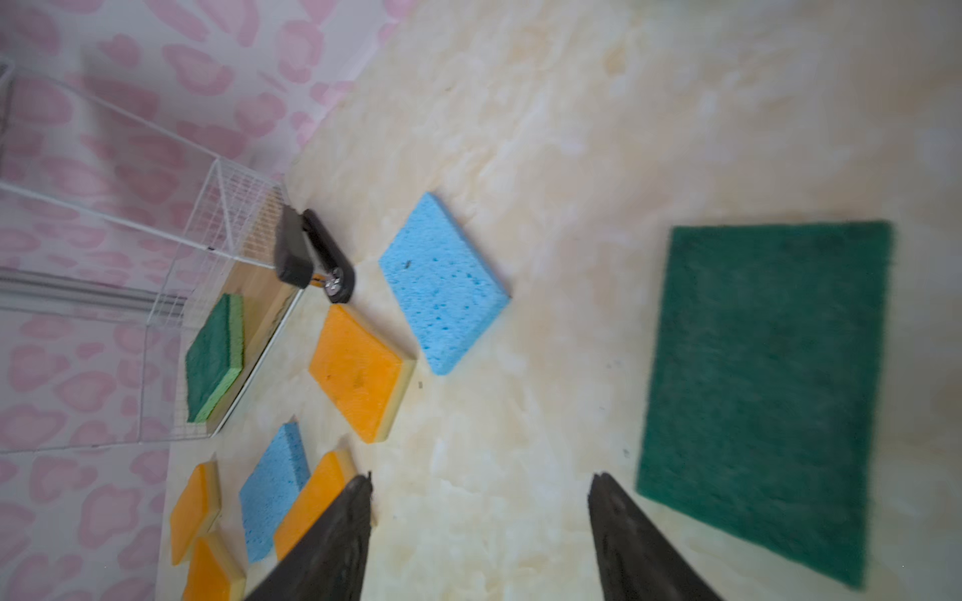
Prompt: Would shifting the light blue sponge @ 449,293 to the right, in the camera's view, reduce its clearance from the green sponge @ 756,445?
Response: Yes

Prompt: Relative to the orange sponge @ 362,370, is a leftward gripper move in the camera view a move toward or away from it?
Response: Toward

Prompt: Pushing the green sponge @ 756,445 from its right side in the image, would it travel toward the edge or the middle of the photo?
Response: The middle

